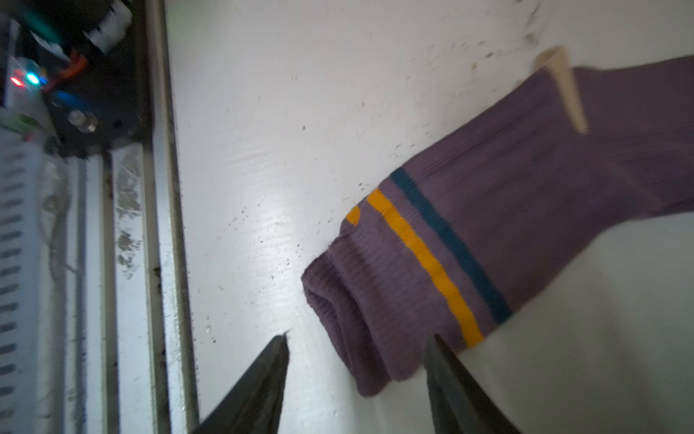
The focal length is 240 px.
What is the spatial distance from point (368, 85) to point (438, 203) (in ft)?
0.305

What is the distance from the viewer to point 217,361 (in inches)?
5.65

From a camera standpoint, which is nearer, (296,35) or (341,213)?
(341,213)

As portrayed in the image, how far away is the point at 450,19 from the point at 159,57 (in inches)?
8.71

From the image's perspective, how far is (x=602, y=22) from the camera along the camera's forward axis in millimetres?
169

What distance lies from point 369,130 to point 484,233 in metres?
0.094

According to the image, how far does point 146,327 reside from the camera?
14.8 centimetres

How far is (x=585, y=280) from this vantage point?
0.138 m

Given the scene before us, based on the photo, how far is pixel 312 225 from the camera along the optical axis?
155mm

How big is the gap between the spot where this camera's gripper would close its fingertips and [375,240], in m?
0.061

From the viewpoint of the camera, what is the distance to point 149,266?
0.156 metres

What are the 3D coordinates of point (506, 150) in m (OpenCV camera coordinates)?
(0.092, -0.034, 0.148)

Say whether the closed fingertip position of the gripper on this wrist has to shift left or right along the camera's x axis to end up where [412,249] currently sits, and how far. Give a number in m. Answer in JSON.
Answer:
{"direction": "right", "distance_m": 0.034}

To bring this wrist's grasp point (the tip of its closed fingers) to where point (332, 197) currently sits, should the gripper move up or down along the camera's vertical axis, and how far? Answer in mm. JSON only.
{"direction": "up", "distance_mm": 59}

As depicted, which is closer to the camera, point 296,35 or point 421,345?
point 421,345

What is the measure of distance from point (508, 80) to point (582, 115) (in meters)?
0.049

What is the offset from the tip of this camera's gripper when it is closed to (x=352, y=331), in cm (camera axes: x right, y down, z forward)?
(0.0, 1.1, 3.9)

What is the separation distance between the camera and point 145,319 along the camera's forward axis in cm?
14.9

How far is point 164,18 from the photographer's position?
0.200 metres

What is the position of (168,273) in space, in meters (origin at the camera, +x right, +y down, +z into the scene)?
(-0.118, 0.037, 0.153)

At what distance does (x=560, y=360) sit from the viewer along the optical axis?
132 millimetres

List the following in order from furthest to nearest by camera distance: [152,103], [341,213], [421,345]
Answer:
[152,103], [341,213], [421,345]

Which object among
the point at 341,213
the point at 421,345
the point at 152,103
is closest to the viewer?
the point at 421,345

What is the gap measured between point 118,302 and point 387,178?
0.182 meters

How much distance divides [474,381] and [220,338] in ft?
0.459

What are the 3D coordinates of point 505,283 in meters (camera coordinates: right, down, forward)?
(0.082, 0.037, 0.134)
